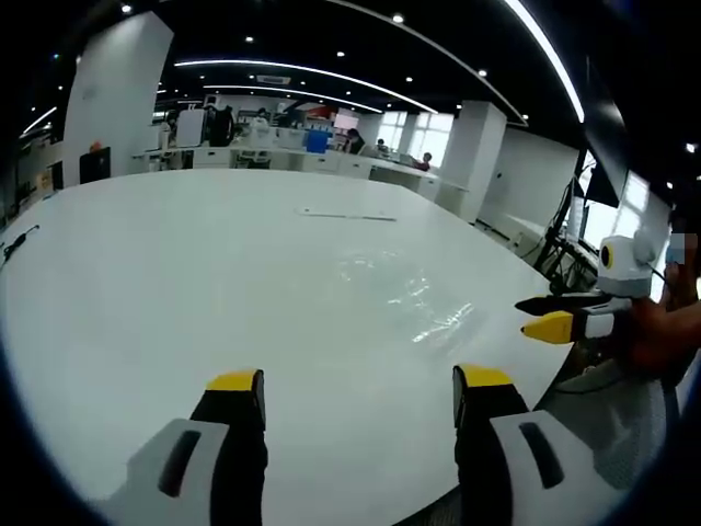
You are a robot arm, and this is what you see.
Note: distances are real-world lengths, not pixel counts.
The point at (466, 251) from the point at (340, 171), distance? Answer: Somewhere around 2.17 metres.
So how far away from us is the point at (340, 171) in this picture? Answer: The point at (340, 171) sits about 2.46 metres away.
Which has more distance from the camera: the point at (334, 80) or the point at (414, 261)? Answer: The point at (334, 80) is further.
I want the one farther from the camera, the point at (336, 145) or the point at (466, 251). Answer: The point at (336, 145).
